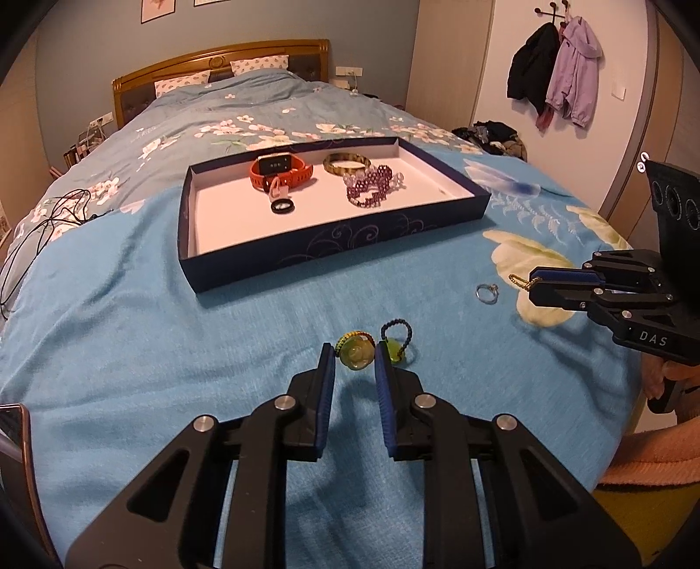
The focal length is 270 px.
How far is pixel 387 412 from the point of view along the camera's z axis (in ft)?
0.258

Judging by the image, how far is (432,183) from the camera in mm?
320

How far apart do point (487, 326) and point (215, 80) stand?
223.1cm

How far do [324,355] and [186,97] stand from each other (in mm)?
1951

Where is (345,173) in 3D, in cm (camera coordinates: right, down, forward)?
(-0.9, -12.5, 29.4)

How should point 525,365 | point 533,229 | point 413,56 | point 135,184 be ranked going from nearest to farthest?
point 525,365 < point 533,229 < point 135,184 < point 413,56

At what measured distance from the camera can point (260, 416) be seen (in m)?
0.072

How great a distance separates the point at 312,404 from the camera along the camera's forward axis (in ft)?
0.265

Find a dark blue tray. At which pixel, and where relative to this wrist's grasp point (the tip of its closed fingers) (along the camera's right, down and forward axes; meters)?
(333,250), offset (-0.015, -0.059, 0.076)

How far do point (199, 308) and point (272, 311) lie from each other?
5.4 cm

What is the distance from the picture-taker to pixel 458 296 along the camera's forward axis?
19.0 cm

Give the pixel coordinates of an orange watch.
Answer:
[282,172]

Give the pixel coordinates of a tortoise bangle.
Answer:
[346, 163]

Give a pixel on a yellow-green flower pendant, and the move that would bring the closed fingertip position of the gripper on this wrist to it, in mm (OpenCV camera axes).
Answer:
(357, 356), offset (2, 0, -6)

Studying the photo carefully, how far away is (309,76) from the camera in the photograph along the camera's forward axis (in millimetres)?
1670

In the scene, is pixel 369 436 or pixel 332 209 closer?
pixel 369 436

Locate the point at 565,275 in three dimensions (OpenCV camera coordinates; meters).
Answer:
(0.142, -0.004, 0.140)

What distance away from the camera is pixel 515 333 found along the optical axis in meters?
0.169

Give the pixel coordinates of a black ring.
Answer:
(283,206)

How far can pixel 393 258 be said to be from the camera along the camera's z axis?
21.3 centimetres

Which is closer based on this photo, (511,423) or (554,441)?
(511,423)

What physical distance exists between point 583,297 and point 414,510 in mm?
154
